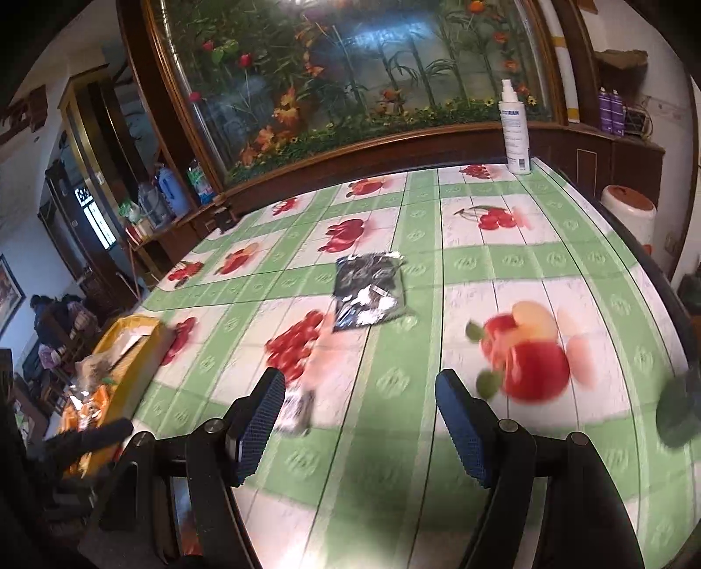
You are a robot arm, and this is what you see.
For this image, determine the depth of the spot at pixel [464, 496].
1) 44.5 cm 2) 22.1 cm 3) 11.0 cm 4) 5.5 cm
3) 11.0 cm
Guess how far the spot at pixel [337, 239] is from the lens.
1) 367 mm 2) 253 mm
1) 367 mm
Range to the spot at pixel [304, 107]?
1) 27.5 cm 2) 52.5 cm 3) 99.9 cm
3) 99.9 cm
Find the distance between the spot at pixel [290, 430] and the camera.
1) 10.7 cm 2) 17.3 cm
2) 17.3 cm
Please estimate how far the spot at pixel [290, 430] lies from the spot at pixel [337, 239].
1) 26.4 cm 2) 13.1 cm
1) 26.4 cm
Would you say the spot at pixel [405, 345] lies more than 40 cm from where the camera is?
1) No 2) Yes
1) No
